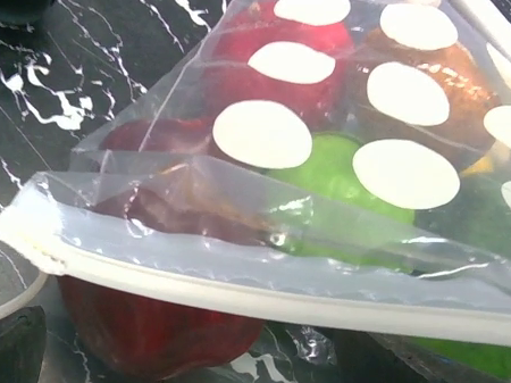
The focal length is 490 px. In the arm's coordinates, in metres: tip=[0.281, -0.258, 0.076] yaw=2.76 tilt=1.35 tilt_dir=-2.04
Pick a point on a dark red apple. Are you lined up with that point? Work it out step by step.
Dark red apple: pixel (153, 338)
Spot straight below the gripper: (188, 322)
Error right in the image ~ -0.012 m
Error up in the image ~ -0.009 m
Image right, in the arm's axes = (cos(yaw), sin(yaw)) = (cos(2.76), sin(2.76)) = (-0.928, 0.372)
Image up, in the arm's axes = (-sin(yaw), cos(yaw)) = (-0.372, -0.928)
Move = error right * image right + error up * image up = -0.012 * (-0.928, 0.372) + (-0.009) * (-0.372, -0.928) = (0.014, 0.004) m
Goal = tip + move = (0.281, -0.258) + (0.014, 0.004) = (0.295, -0.254) m
Length of the move = sqrt(0.014**2 + 0.004**2) = 0.015 m
Lined up (within 0.02 m)? 0.015 < 0.02, so yes
